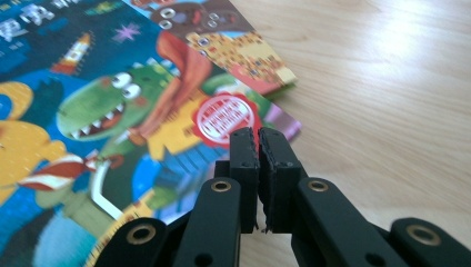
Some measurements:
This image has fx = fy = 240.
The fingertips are 1.5in off the table.
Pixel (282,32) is 0.0in above the table.
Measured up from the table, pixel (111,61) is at 1.2in.
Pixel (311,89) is 0.0in above the table.
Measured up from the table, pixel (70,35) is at 1.2in.
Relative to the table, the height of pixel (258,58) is 0.8in.
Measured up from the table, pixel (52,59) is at 1.2in.
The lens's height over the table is 5.5in.
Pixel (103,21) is 1.2in above the table.
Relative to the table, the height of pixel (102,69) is 1.2in.
